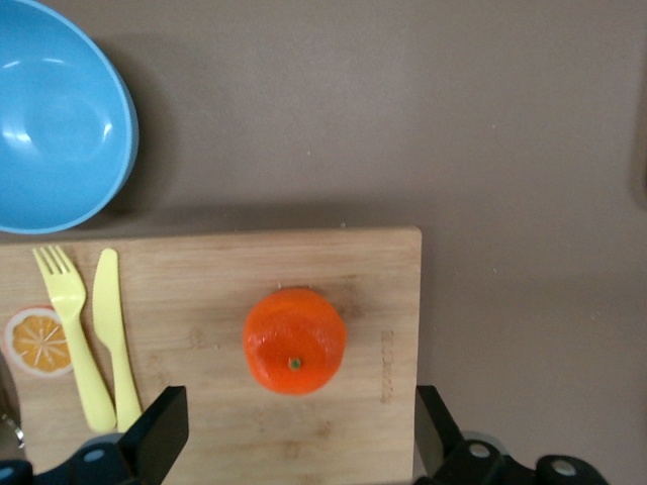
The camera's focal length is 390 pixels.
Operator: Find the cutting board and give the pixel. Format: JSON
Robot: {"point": [374, 302]}
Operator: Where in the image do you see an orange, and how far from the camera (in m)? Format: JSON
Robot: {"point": [294, 341], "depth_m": 0.258}
